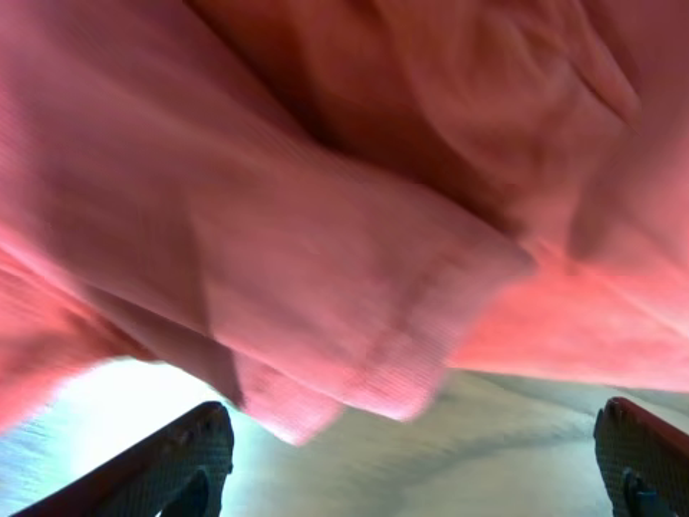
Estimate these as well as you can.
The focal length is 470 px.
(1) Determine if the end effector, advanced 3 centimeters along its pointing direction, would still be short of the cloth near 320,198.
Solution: no
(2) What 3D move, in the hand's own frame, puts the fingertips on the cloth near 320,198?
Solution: left by 17 millimeters, then up by 44 millimeters, then forward by 12 millimeters
